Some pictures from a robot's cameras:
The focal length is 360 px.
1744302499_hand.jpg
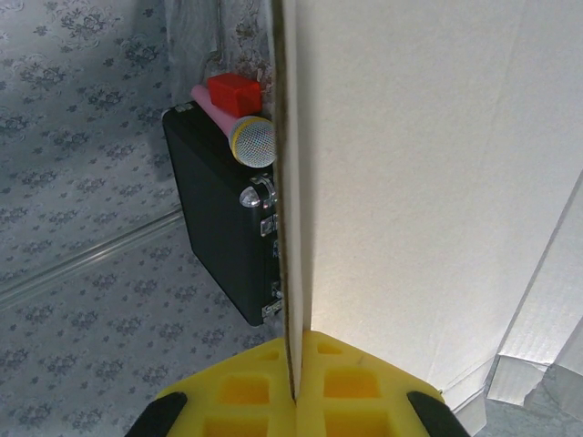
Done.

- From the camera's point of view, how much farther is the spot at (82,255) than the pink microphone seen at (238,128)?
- Approx. 0.415 meters.
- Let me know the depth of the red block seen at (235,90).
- Approx. 0.355 meters.
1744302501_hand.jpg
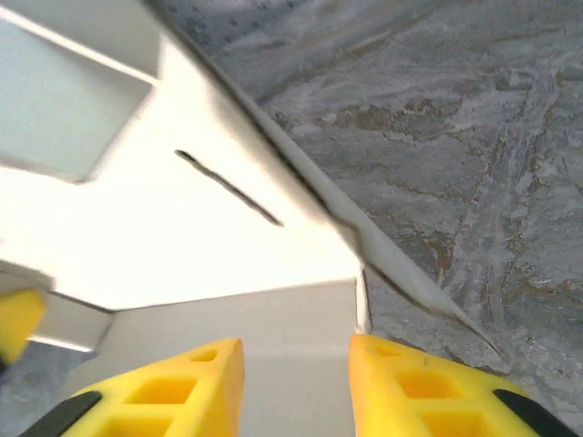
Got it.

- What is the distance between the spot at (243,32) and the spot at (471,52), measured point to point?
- Approx. 0.347 meters.
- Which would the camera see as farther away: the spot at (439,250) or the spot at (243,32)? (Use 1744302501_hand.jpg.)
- The spot at (243,32).
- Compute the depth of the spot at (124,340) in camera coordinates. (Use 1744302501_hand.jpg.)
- Approx. 0.227 meters.
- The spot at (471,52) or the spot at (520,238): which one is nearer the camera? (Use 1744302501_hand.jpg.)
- The spot at (520,238).
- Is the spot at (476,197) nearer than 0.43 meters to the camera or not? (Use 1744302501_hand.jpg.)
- Yes.
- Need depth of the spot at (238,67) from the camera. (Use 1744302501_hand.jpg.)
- Approx. 0.505 meters.
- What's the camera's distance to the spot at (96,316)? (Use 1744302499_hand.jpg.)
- Approx. 0.731 meters.
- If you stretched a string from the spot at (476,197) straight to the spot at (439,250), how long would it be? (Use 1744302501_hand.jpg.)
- Approx. 0.050 meters.
